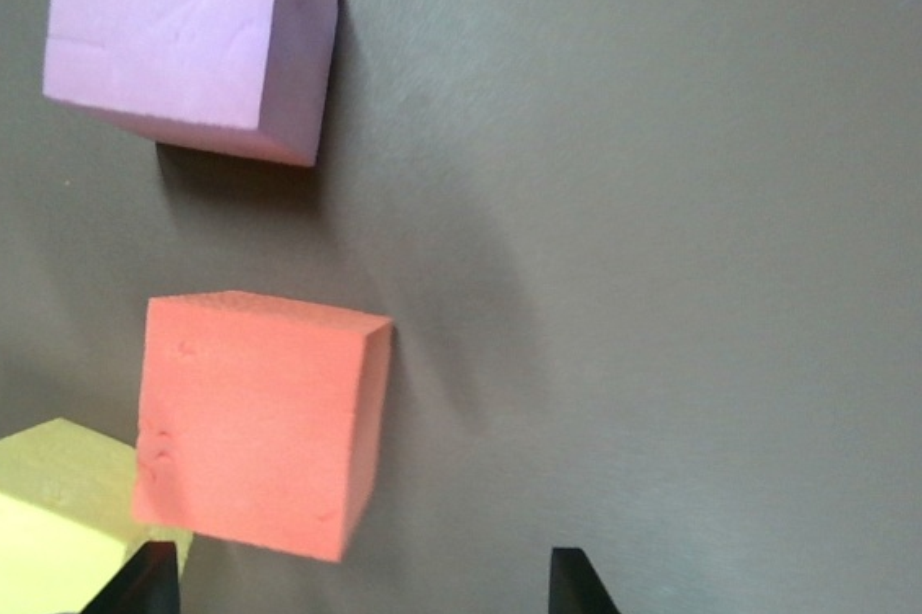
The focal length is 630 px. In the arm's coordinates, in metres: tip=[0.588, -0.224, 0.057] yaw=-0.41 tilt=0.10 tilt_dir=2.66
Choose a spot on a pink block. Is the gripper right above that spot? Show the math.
Pink block: pixel (188, 43)
Going straight down, the gripper lands at: (394, 499)
Gap right in the image ≈ -0.042 m
Gap up in the image ≈ 0.138 m
Image right, in the arm's axes = (cos(yaw), sin(yaw)) = (cos(-0.41), sin(-0.41)) = (0.917, -0.399)
Image up, in the arm's axes = (-sin(yaw), cos(yaw)) = (0.399, 0.917)
Move = gap right · image right + gap up · image up = -0.042 · (0.917, -0.399) + 0.138 · (0.399, 0.917) = (0.017, 0.143) m
New position = tip + move = (0.588, -0.224) + (0.017, 0.143) = (0.605, -0.081) m
Distance to move = √(0.017² + 0.143²) = 0.144 m
Lined up (within 0.02 m)? 0.144 ≥ 0.02, so no
